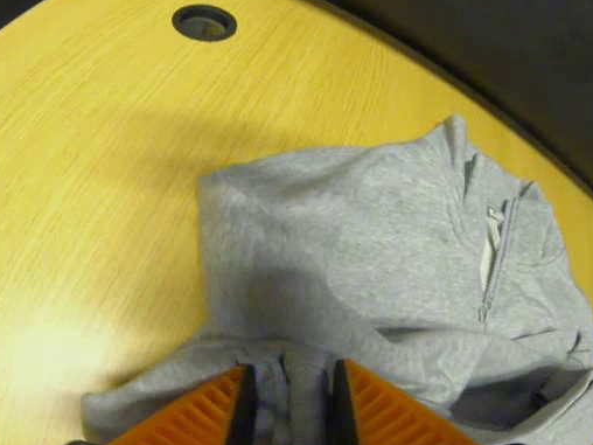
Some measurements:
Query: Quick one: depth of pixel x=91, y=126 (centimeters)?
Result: 18.4 centimeters
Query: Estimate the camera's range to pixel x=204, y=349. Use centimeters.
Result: 15.3 centimeters
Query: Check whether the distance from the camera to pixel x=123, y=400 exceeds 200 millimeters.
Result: no
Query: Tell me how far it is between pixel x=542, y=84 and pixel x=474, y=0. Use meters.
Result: 0.112 meters
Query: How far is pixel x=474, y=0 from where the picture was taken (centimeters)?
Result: 20.9 centimeters
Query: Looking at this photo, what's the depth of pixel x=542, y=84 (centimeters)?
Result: 26.0 centimeters
